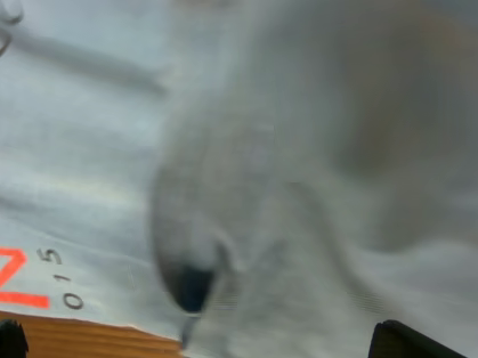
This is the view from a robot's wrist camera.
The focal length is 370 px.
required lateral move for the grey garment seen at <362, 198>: right
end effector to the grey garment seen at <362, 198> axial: 62 mm
